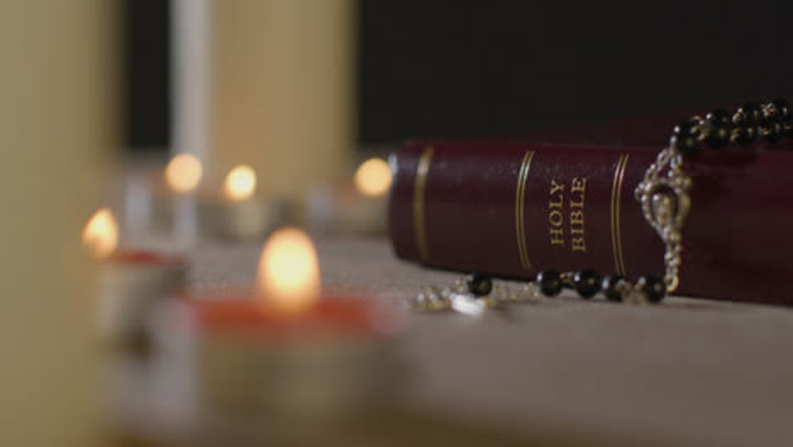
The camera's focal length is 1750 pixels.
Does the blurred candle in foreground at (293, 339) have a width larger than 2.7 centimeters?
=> yes
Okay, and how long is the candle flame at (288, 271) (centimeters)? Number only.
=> 1.5
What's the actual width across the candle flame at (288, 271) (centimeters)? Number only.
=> 1.1
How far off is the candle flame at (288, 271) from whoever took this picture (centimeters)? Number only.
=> 31.1
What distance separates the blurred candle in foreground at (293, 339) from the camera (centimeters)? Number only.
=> 27.5
